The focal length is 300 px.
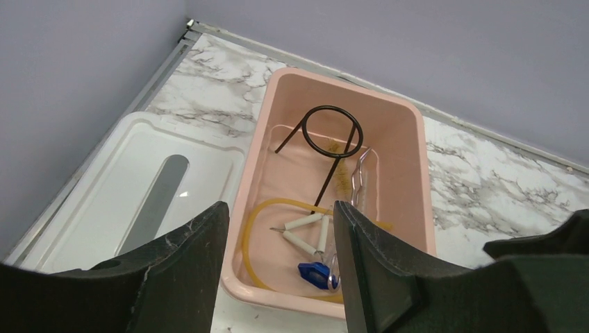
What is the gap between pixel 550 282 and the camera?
3.3cm

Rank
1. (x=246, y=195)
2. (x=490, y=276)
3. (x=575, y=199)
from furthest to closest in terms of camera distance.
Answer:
1. (x=575, y=199)
2. (x=246, y=195)
3. (x=490, y=276)

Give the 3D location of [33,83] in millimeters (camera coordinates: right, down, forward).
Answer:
(-299, -98, 337)

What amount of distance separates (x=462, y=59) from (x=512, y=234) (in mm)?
332

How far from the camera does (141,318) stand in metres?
0.06

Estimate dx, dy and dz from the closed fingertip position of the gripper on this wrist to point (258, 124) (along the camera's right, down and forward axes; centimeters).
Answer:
(-3.7, -7.0, 19.3)

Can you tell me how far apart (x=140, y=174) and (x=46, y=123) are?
0.403 feet

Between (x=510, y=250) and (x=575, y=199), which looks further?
(x=575, y=199)

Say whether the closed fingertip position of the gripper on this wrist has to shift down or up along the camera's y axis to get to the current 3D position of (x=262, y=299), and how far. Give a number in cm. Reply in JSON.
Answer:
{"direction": "down", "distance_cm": 9.1}

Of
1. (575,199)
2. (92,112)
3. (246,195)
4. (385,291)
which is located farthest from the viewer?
(575,199)

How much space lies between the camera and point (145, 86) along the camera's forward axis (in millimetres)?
538

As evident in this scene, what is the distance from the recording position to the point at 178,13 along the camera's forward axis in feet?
1.96

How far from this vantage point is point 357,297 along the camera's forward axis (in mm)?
97

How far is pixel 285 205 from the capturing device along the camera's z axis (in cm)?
45.5

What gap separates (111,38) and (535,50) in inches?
27.11

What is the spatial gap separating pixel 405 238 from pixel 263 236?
0.19 meters

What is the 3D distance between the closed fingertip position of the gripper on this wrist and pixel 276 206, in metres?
0.30

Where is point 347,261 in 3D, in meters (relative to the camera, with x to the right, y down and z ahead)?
(0.019, 0.035, 0.114)

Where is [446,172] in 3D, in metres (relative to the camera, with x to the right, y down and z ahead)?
(0.283, 0.005, 0.567)

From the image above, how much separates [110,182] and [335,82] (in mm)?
334

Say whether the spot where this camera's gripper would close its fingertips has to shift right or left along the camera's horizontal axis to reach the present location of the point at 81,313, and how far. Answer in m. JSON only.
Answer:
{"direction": "left", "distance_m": 0.028}

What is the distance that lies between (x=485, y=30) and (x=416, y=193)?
357 millimetres

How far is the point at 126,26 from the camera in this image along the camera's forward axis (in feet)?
1.50

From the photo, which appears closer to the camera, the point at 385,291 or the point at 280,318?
the point at 385,291

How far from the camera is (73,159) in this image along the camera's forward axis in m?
0.43

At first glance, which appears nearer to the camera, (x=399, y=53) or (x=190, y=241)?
(x=190, y=241)

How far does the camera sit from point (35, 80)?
13.32 inches
